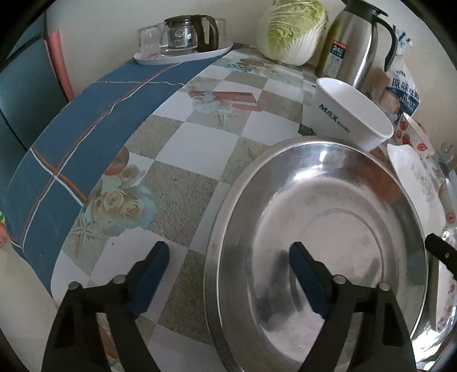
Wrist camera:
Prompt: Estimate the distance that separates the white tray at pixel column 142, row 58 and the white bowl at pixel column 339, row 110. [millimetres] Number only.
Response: 459

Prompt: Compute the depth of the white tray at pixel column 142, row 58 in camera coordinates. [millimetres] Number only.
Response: 306

